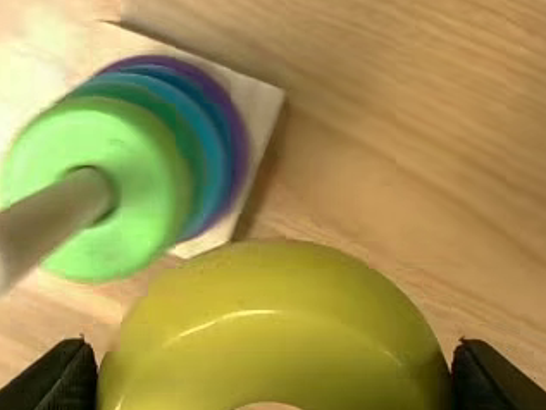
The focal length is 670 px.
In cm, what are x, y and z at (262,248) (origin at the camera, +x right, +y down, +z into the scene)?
(-0.1, 0.6, 9.7)

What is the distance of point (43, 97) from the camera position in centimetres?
29.8

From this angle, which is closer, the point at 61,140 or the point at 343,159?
the point at 61,140

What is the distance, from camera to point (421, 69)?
29.0 cm

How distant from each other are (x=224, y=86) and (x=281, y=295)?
0.648ft

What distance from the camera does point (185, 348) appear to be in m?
0.087

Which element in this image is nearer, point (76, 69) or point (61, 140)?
point (61, 140)

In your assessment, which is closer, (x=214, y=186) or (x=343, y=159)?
(x=214, y=186)

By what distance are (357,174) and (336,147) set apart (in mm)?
16

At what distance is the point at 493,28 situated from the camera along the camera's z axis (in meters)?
0.284

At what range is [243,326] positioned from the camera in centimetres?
8.5

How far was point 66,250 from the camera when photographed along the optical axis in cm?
18.9

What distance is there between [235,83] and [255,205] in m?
0.061

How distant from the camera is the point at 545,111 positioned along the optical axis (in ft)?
0.959

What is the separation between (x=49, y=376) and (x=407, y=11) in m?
0.242

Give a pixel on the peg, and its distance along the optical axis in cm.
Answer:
[35, 233], 13.6 cm

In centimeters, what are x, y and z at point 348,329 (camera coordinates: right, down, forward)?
(0.9, 1.5, 8.5)

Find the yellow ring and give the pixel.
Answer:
(267, 321)

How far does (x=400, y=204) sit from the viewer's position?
0.304 meters
